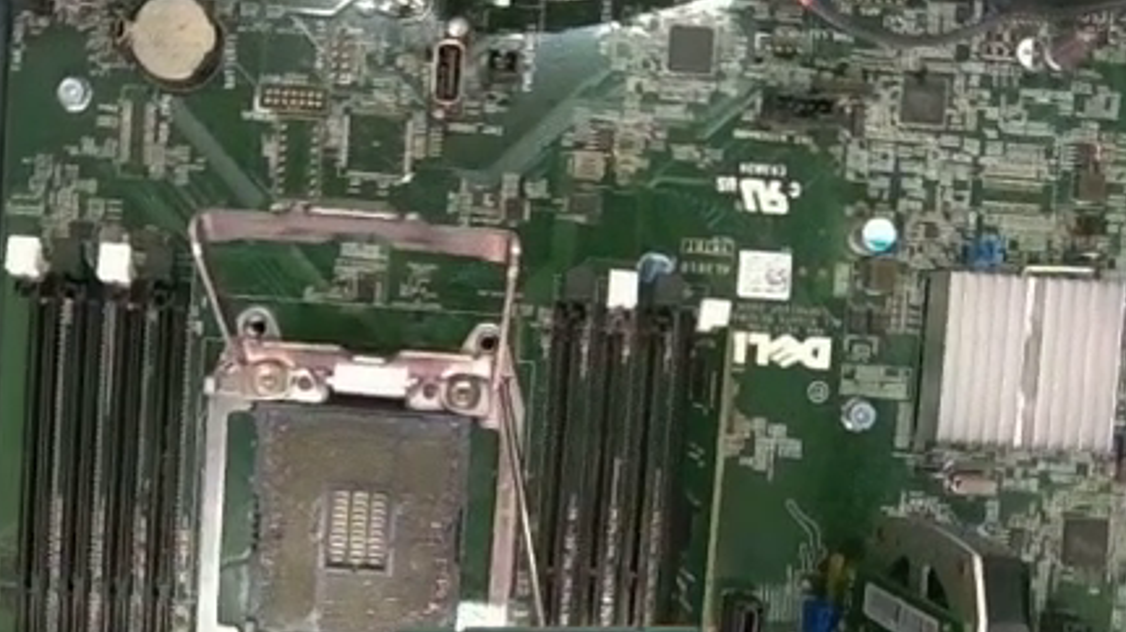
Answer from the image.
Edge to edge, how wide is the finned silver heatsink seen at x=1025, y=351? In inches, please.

1.8 inches.

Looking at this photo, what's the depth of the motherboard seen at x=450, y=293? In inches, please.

9.9 inches.

